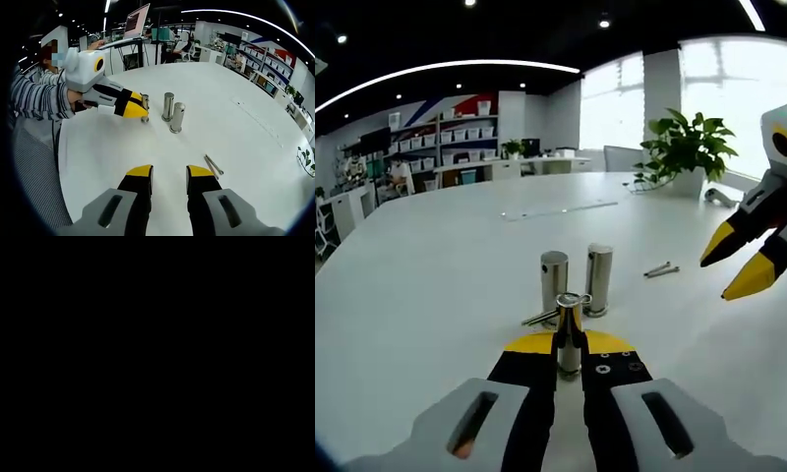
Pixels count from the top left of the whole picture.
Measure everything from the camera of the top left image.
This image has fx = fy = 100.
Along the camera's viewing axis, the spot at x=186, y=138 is 0.207 meters out.
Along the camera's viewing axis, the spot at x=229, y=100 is 0.332 meters out.
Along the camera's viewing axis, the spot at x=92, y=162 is 0.151 meters out.
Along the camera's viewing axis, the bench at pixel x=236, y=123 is 0.245 meters out.
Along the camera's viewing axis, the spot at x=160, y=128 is 0.223 meters out.
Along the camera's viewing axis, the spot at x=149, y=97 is 0.304 meters out.
